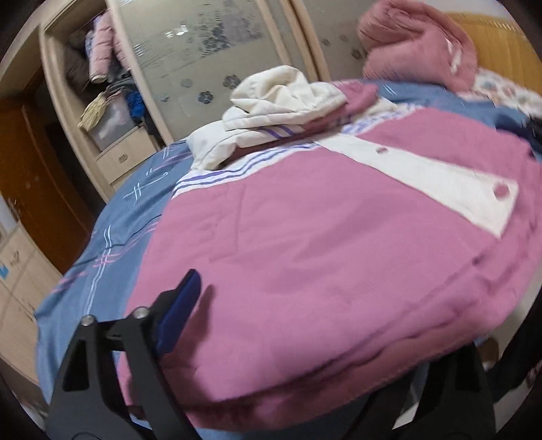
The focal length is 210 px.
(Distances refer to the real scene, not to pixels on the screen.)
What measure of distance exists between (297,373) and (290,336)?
2.3 centimetres

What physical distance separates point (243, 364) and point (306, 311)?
0.158ft

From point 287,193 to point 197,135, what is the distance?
0.29 meters

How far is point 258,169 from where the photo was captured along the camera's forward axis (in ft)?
0.97

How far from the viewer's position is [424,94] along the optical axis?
1.585 feet

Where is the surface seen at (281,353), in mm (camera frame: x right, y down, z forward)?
(5, 75, 95)

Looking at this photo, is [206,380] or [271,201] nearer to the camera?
[206,380]

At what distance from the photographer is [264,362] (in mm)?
93

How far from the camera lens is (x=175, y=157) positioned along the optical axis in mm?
573

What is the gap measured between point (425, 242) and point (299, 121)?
0.895ft

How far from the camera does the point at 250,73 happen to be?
3.109 feet

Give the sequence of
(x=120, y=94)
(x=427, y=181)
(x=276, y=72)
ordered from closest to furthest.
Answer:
(x=427, y=181) < (x=276, y=72) < (x=120, y=94)

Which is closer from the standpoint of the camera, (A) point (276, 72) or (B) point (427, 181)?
(B) point (427, 181)

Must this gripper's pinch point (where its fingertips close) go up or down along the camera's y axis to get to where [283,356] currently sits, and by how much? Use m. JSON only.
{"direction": "down", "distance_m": 0.042}

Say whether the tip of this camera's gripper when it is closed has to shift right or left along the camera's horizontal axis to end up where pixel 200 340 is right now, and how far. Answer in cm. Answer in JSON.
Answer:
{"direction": "left", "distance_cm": 4.5}

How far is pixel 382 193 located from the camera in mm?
169

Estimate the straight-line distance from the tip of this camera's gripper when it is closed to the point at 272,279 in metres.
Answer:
0.009

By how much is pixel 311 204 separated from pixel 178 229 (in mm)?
147

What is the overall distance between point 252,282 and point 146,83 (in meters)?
1.21

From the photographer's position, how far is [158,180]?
1.578 feet

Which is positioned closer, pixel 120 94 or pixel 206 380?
pixel 206 380

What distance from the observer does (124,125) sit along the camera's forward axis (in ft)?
3.10

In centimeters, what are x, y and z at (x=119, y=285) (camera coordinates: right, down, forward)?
(-20.4, 9.5, 21.2)

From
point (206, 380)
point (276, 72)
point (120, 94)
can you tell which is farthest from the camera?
point (120, 94)

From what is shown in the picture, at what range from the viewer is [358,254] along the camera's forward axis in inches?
5.06

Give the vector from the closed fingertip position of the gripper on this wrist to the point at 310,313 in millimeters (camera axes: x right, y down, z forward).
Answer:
(23, 22, -22)

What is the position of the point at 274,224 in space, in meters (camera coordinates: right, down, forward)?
(0.002, 0.009, 0.180)
